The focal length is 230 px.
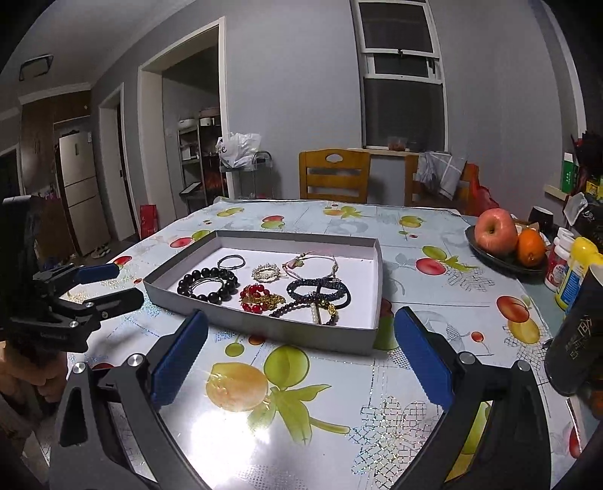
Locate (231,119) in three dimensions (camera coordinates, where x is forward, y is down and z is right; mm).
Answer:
(1407, -901, -471)

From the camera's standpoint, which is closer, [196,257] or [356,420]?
[356,420]

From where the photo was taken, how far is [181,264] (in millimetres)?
340

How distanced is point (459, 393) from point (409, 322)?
48mm

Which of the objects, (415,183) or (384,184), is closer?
(415,183)

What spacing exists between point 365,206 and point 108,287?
25.66 inches

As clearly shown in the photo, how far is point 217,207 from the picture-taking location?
0.713 metres

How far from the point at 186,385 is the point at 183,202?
2.797 metres

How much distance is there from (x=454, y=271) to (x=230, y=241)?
0.393 metres

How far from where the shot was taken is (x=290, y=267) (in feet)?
1.134

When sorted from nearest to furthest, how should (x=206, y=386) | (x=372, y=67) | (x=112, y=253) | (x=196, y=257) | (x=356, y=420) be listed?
(x=356, y=420), (x=206, y=386), (x=196, y=257), (x=372, y=67), (x=112, y=253)

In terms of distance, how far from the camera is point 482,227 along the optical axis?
12.13 inches

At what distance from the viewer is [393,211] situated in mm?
584

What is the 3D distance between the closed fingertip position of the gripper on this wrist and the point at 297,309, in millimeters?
140

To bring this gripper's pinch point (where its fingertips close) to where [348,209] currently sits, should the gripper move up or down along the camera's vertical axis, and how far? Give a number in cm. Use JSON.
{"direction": "up", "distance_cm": 13.9}

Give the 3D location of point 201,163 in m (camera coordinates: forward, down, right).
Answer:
(2.301, -0.934, -1.084)

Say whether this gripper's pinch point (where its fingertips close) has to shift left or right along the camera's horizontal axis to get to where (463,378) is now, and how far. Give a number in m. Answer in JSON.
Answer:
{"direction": "right", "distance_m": 0.054}

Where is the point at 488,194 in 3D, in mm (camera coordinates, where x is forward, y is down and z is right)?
(866, -269, 966)

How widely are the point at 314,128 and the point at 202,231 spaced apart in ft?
3.481

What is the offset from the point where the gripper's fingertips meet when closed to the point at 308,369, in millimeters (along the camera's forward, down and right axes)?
(57, 73, 7)

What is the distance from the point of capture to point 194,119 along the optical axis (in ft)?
7.003

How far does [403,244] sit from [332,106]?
1.130 metres

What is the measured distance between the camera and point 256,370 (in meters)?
0.188

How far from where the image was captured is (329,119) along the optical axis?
3.999 feet

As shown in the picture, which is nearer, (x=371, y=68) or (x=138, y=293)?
(x=138, y=293)

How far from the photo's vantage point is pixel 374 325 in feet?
0.608

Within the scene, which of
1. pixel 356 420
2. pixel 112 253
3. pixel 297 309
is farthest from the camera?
pixel 112 253
